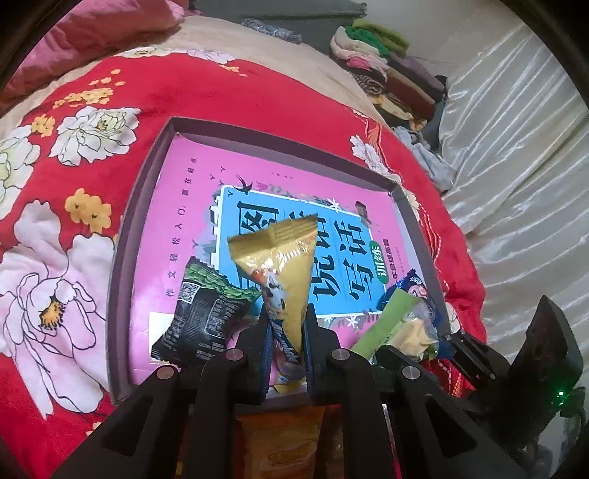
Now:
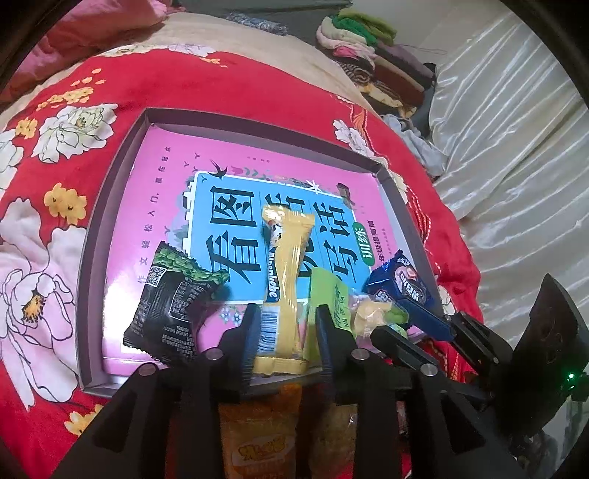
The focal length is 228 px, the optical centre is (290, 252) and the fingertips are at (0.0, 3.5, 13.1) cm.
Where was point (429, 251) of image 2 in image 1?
[438, 269]
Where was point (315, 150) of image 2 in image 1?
[335, 168]
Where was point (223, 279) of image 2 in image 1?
[255, 297]
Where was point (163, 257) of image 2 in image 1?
[194, 272]
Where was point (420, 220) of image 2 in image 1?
[431, 238]
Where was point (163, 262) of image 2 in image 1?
[196, 279]
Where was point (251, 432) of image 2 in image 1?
[280, 440]
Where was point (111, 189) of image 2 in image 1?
[138, 199]
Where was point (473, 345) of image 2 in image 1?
[470, 362]
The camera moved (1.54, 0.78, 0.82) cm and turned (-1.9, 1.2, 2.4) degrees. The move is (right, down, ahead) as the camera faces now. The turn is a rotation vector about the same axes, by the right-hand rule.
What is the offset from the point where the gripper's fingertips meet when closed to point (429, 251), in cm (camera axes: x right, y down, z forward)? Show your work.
In image 1: (438, 269)
Lens distortion: too large to triangulate
Depth ≈ 27.4 cm
Right of the camera ≈ 19.3 cm
Down from the camera ≈ -0.2 cm
Offset = (right, down, depth) - fingertips = (19.3, -0.2, 27.4) - (0.0, 3.5, 13.1) = (19.3, -3.7, 14.3) cm
If I closed now, would that point be between the fingertips? no
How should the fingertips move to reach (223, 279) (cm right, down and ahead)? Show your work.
In image 1: (255, 297)
Lens distortion: small
Corrected for the turn = (255, 297) rotated by (1.9, -1.2, -2.4) degrees = (252, 291)
Disparity in x = 252 - 223 = 29 px
Pixels from centre = 252 - 290 = -38 px
Depth = (focal length · move right - pixels from centre · move ahead) / disparity = (228 · 1.54 - (-38) · 0.82) / 29 = (351.12 - (-31.16)) / 29 = 382.28 / 29 = 13.2 cm
Right of the camera = (x - centre x) · depth / focal length = (223 - 290) · 13.2 / 228 = -3.9 cm
Down from the camera = (y - centre y) · depth / focal length = (279 - 252) · 13.2 / 228 = 1.6 cm
Offset = (right, down, depth) - fingertips = (-3.9, 1.6, 13.2) - (0.0, 3.5, 13.1) = (-3.9, -1.9, 0.1) cm
If I closed now, would that point be between the fingertips? maybe
